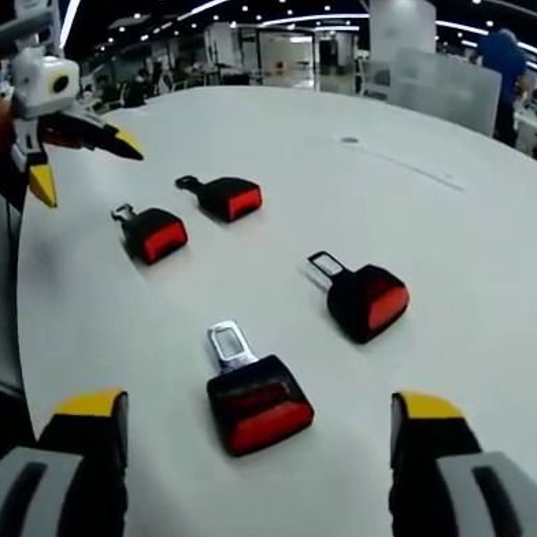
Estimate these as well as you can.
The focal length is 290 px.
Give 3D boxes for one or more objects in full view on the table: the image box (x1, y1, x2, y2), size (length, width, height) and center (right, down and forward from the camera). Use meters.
black red seatbelt buckle: [207, 322, 315, 456]; [0.094, 0.048, 0.028]; [-0.017, 0.064, 0.164] m
black red seatbelt buckle: [308, 252, 410, 344]; [0.071, 0.049, 0.029]; [0.064, 0.019, 0.207] m

